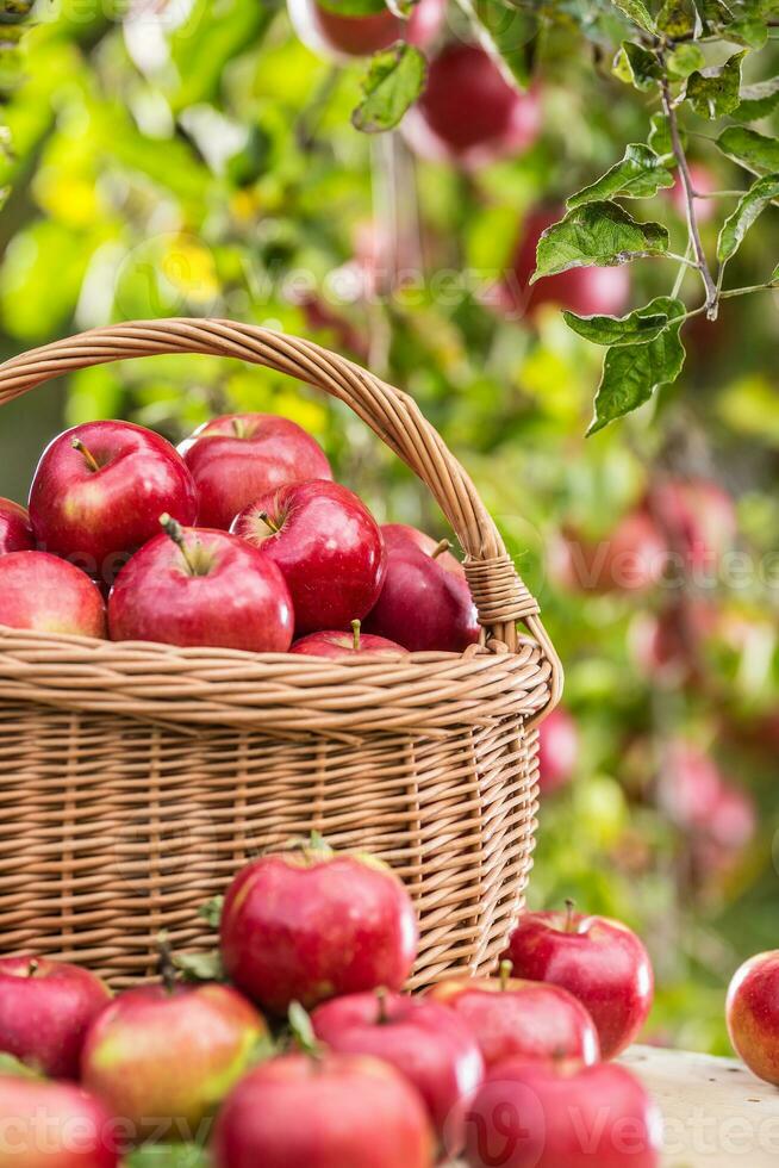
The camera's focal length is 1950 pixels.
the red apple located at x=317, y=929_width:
0.07 m
